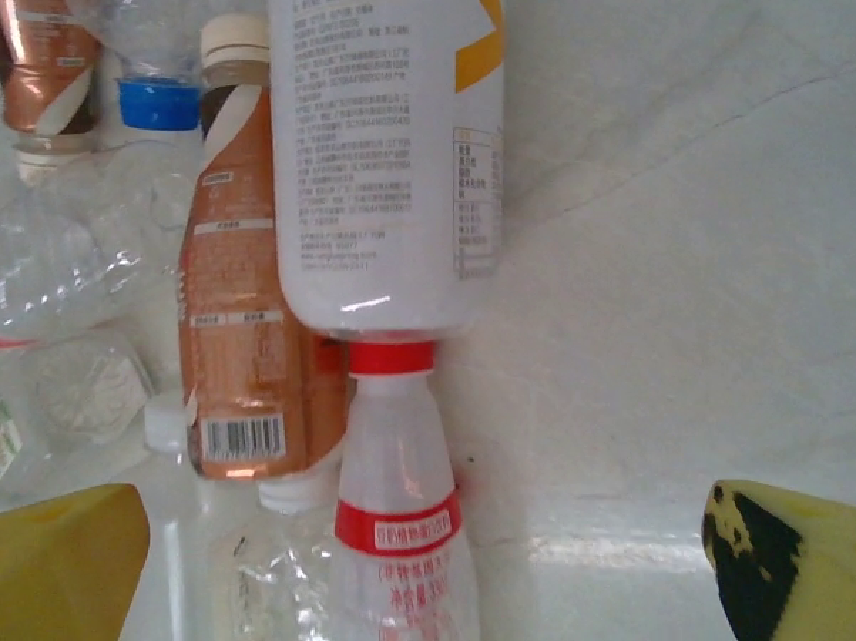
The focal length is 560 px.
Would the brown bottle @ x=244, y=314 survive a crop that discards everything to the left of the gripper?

no

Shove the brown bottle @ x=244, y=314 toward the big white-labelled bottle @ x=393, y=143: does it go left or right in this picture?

right

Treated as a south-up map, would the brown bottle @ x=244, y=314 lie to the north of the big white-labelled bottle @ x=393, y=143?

yes

